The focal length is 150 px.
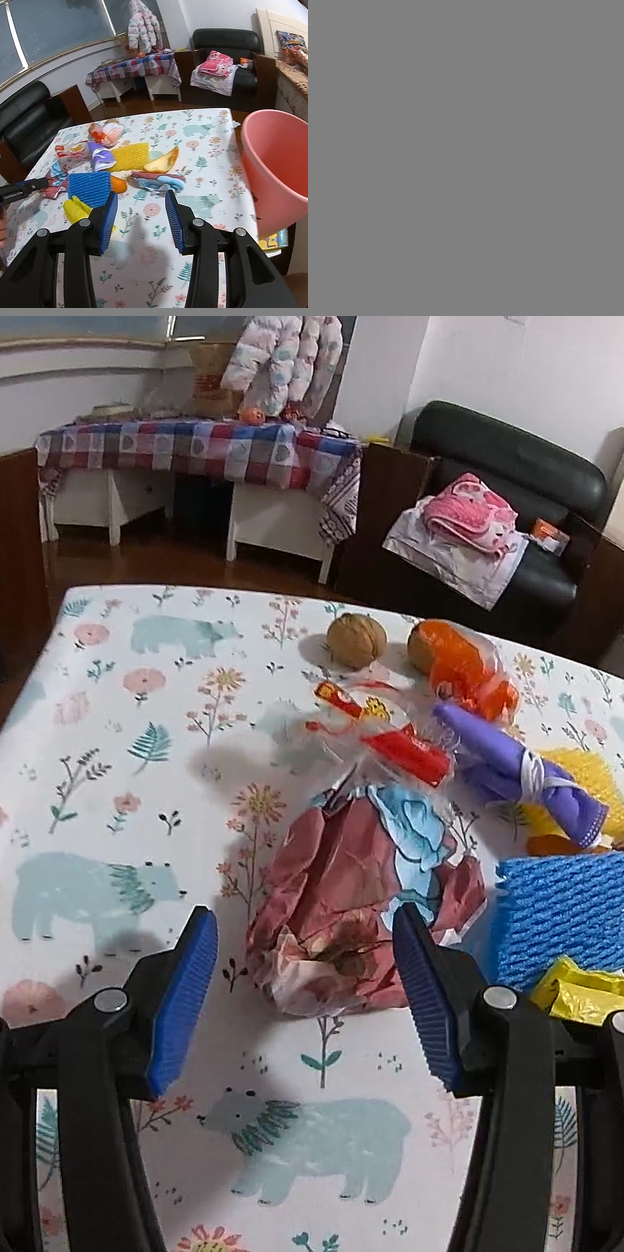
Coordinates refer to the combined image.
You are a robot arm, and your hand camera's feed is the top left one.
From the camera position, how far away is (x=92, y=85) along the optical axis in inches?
72.46

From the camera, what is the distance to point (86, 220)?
0.072 m

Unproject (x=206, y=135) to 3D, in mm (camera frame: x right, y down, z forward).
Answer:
(104, -36, 278)

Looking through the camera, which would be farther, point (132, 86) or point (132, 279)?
point (132, 86)

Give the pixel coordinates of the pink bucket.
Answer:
(285, 171)

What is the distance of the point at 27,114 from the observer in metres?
1.022

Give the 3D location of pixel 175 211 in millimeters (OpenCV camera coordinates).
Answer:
(15, 37, 91)

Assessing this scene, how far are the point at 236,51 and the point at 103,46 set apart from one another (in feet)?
6.156

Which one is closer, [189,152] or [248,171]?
[248,171]

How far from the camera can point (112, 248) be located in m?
0.155

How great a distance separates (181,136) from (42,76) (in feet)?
6.038

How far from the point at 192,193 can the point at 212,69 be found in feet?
3.846

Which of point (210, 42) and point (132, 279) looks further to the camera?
point (210, 42)

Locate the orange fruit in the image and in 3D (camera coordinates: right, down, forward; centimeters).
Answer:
[118, 184], at (-5.2, 4.6, 21.4)

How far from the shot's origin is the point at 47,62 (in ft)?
3.791

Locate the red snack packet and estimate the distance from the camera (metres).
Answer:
(73,152), 0.279 metres

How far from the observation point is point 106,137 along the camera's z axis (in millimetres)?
284

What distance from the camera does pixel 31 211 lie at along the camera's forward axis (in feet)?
0.701

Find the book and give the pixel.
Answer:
(272, 241)

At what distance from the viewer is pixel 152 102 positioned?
1661 millimetres

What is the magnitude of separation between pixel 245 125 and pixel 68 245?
271mm

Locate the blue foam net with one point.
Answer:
(90, 188)
